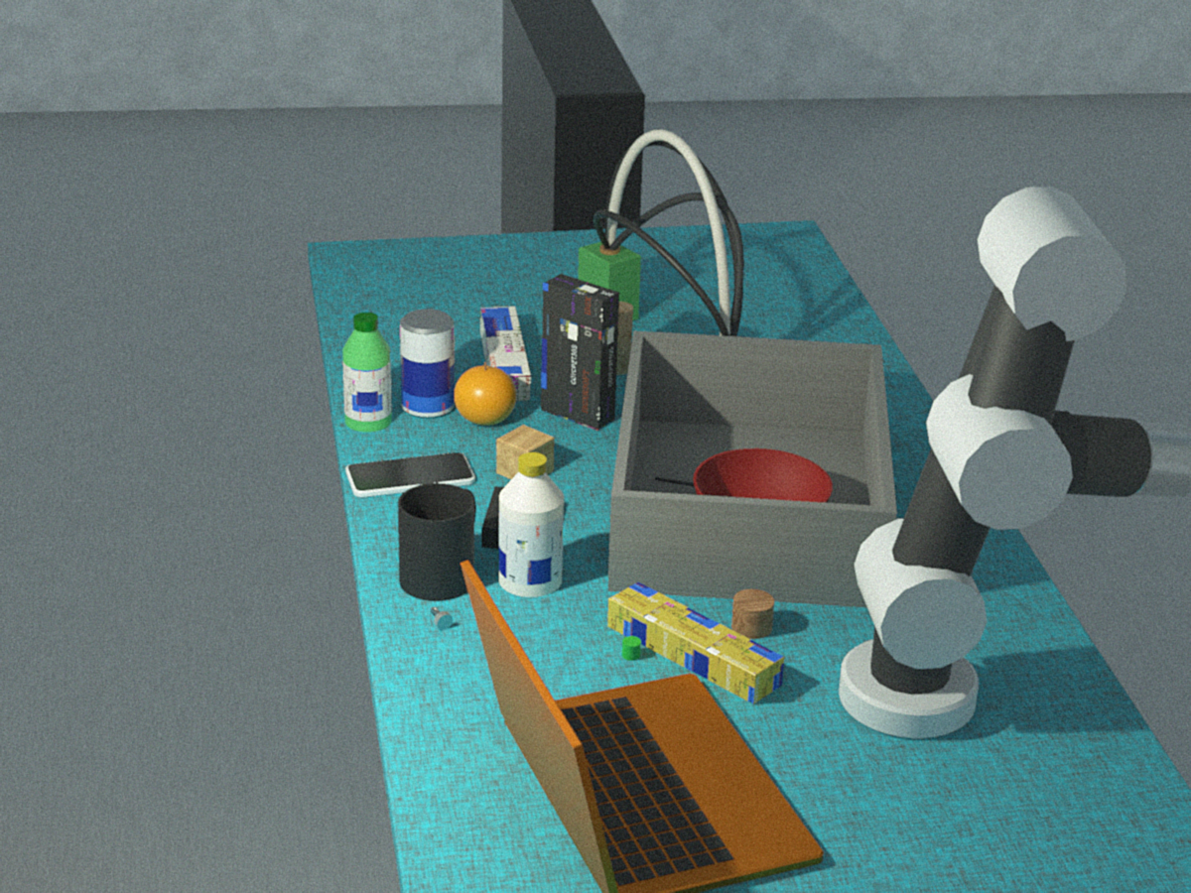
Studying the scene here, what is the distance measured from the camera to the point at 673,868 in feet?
6.385

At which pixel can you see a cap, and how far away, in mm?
(631, 648), 2242 mm

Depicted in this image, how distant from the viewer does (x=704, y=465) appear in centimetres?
250.3

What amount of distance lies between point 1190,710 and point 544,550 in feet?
5.151

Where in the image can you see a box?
(505, 346)

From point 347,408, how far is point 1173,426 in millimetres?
1036

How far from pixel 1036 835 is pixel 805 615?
15.97 inches

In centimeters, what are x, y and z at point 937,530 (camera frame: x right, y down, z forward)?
(32.4, 7.9, 206.7)

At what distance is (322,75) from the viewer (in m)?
5.746

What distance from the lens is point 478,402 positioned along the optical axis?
264.5 cm

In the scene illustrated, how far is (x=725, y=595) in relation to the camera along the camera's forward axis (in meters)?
2.356

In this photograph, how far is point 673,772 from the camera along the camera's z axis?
6.781 feet

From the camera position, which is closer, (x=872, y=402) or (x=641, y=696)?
(x=641, y=696)

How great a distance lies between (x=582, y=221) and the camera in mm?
3615

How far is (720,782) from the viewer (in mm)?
2057

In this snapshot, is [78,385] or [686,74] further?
[686,74]

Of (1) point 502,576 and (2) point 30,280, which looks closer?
(1) point 502,576

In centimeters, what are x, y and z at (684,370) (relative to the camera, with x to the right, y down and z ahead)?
(10.8, -9.3, 266.4)

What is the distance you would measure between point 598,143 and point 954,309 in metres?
1.477
